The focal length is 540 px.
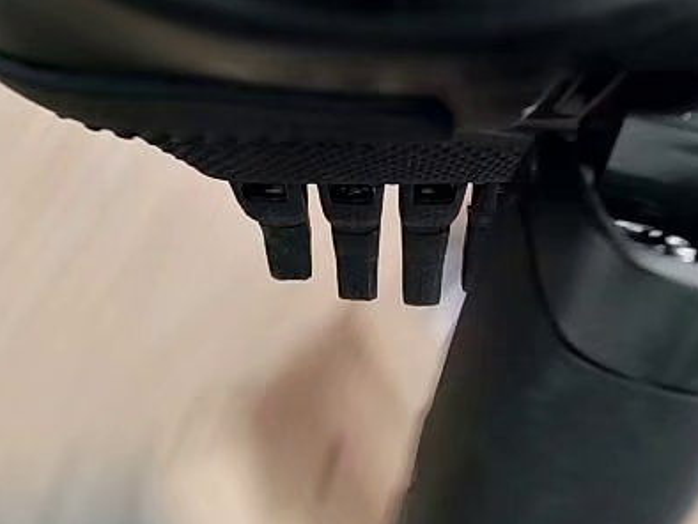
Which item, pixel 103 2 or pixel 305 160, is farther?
pixel 305 160

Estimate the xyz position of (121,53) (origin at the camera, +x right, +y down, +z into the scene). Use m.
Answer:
(-0.021, -0.020, 0.055)

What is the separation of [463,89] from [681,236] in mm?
29

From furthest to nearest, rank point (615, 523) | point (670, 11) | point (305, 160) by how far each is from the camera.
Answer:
point (305, 160), point (615, 523), point (670, 11)

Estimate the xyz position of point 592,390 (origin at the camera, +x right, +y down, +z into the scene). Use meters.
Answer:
(0.027, 0.014, 0.058)

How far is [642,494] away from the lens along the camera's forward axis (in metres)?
0.060

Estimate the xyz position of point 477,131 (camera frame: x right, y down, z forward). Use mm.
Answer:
(16, -16, 66)

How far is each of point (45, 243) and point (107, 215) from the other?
37 mm

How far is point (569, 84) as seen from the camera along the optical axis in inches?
2.03

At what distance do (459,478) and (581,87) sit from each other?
0.053 metres

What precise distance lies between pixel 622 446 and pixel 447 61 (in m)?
0.047

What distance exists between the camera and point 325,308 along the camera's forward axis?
0.530 m

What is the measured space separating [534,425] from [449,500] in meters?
0.021

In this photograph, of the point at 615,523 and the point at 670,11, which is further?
the point at 615,523

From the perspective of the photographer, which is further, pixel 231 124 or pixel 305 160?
pixel 305 160

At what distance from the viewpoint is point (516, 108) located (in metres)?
0.055

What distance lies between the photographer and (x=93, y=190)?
31.0cm

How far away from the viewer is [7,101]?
25.7cm

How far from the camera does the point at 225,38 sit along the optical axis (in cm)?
5.1

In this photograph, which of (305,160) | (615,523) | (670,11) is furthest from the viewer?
(305,160)

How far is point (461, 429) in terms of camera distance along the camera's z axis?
7.2 cm

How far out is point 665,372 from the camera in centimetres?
5.4
